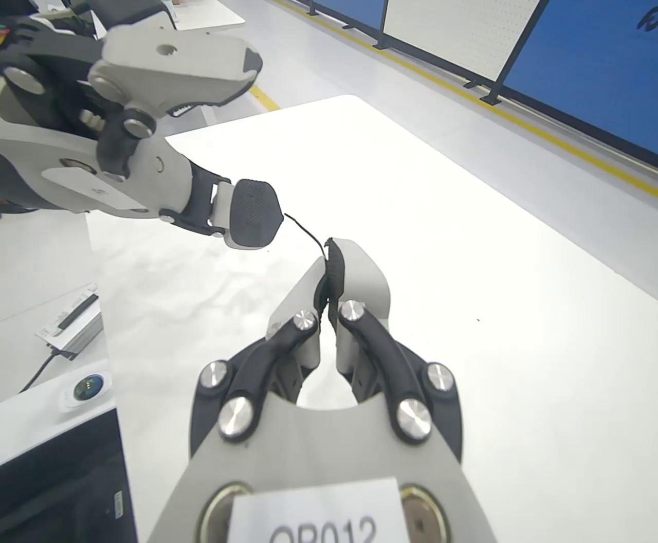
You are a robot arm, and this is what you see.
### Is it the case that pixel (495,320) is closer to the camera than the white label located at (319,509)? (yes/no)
No.

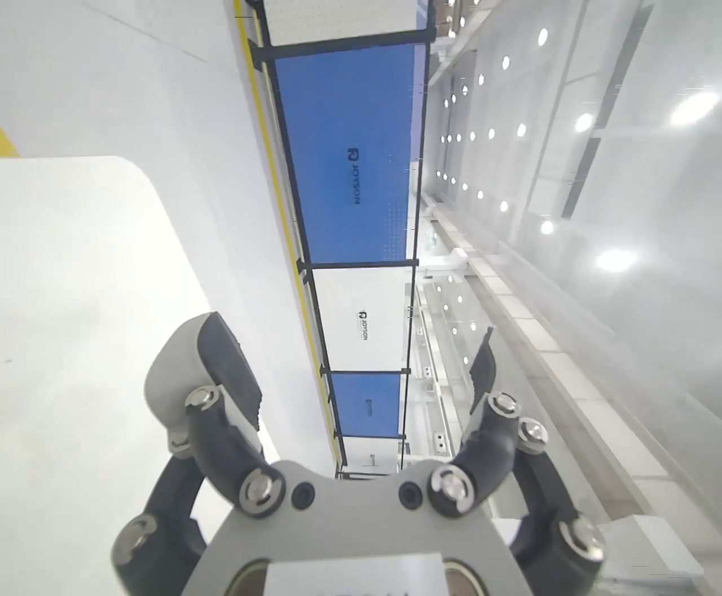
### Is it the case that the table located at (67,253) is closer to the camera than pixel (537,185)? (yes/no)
Yes.

